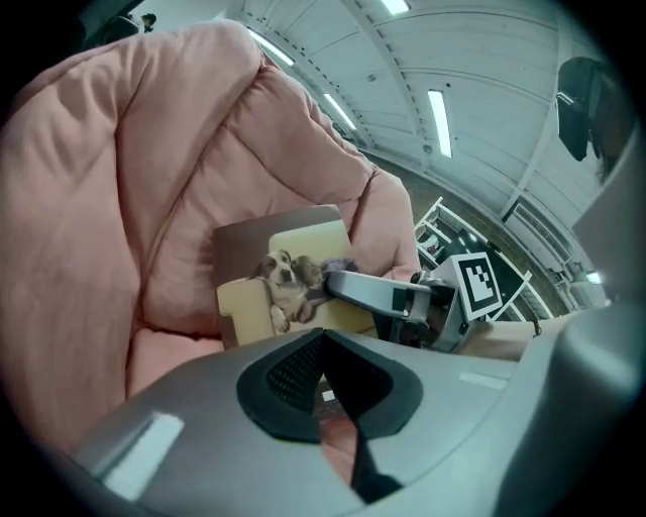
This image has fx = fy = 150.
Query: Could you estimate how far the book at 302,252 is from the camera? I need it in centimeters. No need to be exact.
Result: 16 centimeters from the camera.
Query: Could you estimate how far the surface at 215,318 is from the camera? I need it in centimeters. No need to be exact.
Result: 18 centimeters from the camera.
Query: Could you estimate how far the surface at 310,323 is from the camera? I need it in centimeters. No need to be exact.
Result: 14 centimeters from the camera.
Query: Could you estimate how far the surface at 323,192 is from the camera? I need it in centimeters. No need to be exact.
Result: 31 centimeters from the camera.
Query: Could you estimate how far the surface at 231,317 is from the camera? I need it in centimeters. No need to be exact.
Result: 14 centimeters from the camera.
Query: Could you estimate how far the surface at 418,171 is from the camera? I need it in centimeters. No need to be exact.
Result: 319 centimeters from the camera.
